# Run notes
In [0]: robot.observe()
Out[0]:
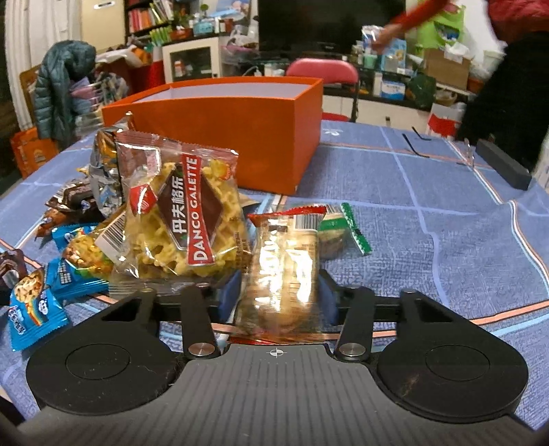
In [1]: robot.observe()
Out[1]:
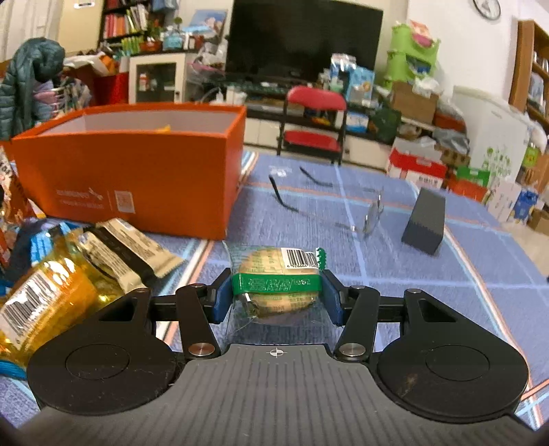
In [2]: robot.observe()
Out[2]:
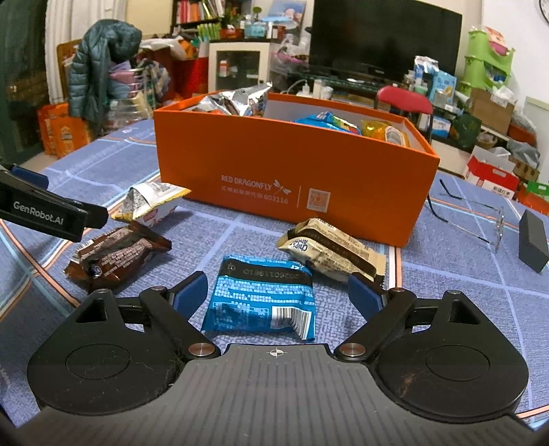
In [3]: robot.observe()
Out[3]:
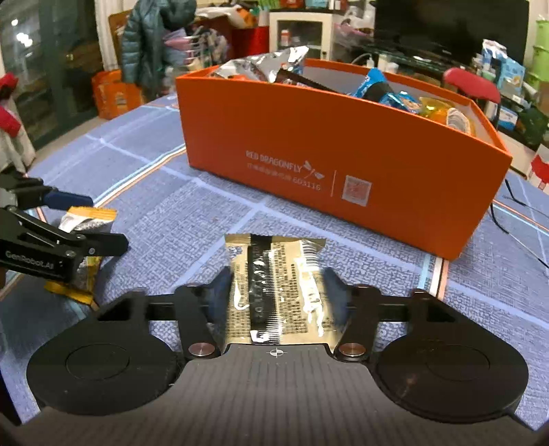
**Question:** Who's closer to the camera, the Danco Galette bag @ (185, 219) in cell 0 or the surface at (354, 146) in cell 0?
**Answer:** the Danco Galette bag @ (185, 219) in cell 0

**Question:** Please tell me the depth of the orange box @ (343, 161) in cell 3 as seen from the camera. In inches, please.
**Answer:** roughly 7 inches

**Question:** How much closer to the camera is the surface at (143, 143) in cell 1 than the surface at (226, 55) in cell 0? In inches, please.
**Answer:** 51 inches

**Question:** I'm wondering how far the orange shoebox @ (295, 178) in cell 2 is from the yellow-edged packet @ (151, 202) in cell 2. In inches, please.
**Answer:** roughly 6 inches

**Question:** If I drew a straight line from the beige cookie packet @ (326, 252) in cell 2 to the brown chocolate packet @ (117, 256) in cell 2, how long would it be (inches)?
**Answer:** roughly 7 inches

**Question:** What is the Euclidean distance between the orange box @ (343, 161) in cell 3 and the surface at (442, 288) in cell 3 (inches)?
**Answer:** roughly 5 inches

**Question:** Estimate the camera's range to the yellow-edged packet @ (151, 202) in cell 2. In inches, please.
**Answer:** roughly 9 inches

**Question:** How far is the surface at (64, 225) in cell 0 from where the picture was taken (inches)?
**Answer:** roughly 8 inches

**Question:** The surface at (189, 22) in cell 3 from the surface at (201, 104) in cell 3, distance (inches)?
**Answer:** roughly 58 inches

